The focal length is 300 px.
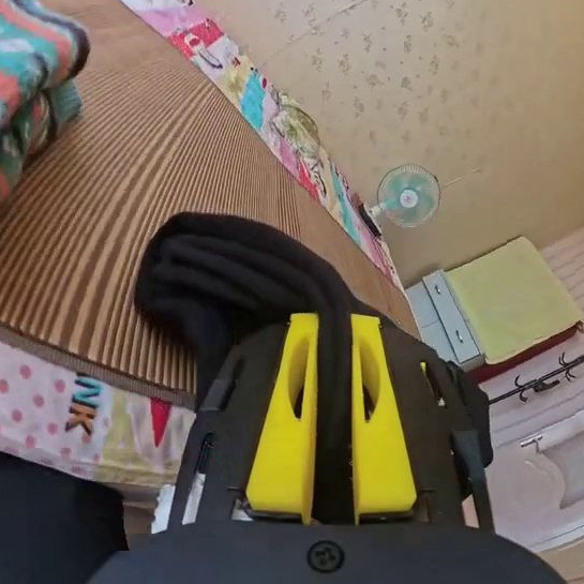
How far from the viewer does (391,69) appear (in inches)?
56.37

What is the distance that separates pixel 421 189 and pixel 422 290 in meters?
1.202

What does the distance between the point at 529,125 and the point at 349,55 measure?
1.404 meters

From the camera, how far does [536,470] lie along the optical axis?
1692 mm

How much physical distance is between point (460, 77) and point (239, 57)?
129.1cm

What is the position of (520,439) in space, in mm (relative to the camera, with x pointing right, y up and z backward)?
(1918, -1241, -1886)

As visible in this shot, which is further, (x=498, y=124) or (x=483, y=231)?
(x=483, y=231)

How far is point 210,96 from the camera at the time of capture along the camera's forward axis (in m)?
0.761

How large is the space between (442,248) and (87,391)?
277.3 cm

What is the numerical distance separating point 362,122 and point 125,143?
1666mm

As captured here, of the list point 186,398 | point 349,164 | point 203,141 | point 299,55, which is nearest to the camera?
point 186,398

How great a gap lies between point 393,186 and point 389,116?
0.458 metres

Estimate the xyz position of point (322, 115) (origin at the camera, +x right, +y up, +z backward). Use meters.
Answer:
(0.147, 1.061, -1.653)

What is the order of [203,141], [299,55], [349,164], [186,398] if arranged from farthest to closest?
1. [349,164]
2. [299,55]
3. [203,141]
4. [186,398]

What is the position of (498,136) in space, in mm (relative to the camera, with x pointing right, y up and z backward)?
(1416, 1162, -1684)

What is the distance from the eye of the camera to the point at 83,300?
0.254 m

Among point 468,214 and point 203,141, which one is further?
point 468,214

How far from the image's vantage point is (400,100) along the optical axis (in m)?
1.572

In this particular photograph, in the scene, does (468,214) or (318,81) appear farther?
(468,214)

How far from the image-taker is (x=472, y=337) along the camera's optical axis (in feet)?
7.051

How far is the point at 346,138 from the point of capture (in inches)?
69.57

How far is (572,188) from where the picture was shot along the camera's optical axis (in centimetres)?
190.4

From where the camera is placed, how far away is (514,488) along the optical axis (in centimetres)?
174.0
